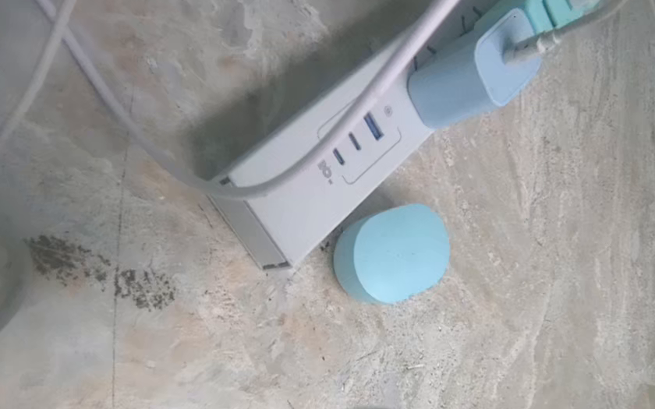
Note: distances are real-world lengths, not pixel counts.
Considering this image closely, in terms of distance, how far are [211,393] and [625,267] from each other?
32.2cm

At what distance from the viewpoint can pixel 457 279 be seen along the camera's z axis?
29.4cm

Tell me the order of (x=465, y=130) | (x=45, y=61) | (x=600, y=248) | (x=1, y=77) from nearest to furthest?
1. (x=45, y=61)
2. (x=1, y=77)
3. (x=465, y=130)
4. (x=600, y=248)

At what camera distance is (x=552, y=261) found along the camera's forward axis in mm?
338

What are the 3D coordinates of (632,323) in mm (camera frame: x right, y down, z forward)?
(235, 86, 376)

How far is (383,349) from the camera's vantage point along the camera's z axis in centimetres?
26.2

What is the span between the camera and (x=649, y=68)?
42.7 centimetres

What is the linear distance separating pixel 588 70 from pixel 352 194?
9.91 inches

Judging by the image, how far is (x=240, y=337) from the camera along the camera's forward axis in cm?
22.7

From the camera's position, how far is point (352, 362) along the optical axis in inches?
9.91

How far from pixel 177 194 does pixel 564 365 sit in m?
0.27

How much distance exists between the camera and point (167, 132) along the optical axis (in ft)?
0.74

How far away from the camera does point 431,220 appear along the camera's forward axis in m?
0.26

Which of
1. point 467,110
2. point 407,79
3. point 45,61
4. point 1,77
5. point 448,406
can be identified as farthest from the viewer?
point 448,406

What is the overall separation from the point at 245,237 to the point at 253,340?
0.140 ft

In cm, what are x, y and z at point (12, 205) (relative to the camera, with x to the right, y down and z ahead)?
(-10.9, 0.2, 19.6)

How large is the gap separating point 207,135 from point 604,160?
29.5cm

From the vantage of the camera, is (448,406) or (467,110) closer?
(467,110)

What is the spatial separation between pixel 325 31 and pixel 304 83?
0.096 feet

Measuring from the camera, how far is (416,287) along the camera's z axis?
0.25 metres

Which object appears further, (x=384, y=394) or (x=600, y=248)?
(x=600, y=248)

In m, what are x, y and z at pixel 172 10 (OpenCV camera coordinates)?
(-0.062, -0.073, 0.237)

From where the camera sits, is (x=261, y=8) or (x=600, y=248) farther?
(x=600, y=248)
